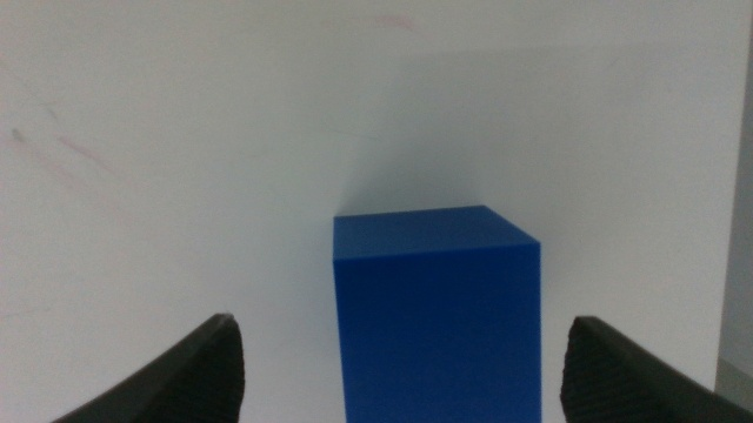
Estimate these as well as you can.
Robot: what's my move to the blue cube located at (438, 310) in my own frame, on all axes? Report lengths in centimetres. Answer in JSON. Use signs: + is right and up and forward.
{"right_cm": 0.8, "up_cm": 0.3, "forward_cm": 1.3}
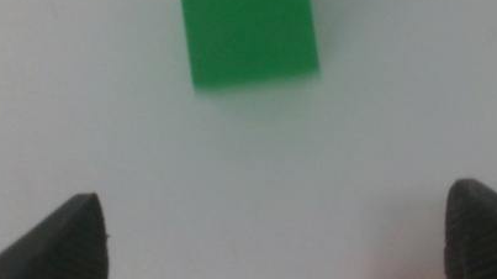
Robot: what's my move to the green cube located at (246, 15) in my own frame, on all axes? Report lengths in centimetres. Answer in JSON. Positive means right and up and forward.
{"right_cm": -1.1, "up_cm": 2.4, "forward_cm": 9.6}
